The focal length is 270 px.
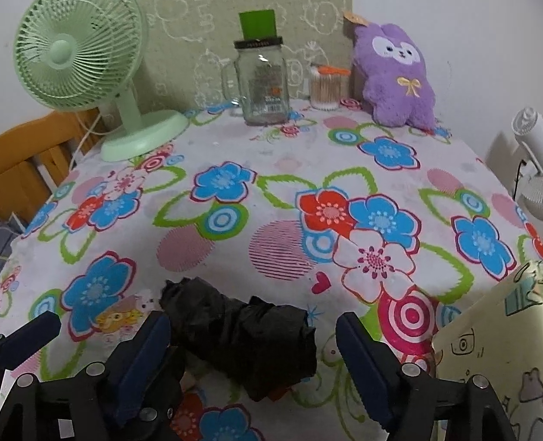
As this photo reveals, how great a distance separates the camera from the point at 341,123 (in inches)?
15.39

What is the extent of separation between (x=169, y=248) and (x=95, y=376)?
17.2 cm

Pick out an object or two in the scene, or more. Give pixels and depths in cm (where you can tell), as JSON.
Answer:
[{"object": "flat yellow cartoon-print packet", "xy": [121, 315], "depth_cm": 14.9}, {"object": "purple plush", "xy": [393, 76], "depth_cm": 35.0}, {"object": "pale cartoon-print bag", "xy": [513, 339]}]

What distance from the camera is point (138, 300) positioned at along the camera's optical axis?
0.159 metres

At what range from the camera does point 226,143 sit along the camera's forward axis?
1.204ft

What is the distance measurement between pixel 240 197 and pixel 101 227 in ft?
0.538

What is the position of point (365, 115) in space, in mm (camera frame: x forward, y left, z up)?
(420, -165, 186)

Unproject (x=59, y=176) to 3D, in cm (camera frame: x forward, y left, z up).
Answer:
(54.9, 57.3, 13.7)

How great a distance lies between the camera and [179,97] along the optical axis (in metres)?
0.491

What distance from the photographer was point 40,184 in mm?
569

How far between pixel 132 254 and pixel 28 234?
23.0cm

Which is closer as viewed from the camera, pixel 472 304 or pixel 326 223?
pixel 472 304

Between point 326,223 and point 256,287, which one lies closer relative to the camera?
point 256,287

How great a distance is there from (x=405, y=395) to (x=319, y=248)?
0.505ft

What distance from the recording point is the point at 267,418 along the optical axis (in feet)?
0.396

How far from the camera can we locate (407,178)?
27.8cm

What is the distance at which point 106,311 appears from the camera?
0.496 ft

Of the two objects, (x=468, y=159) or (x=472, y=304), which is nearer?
(x=472, y=304)
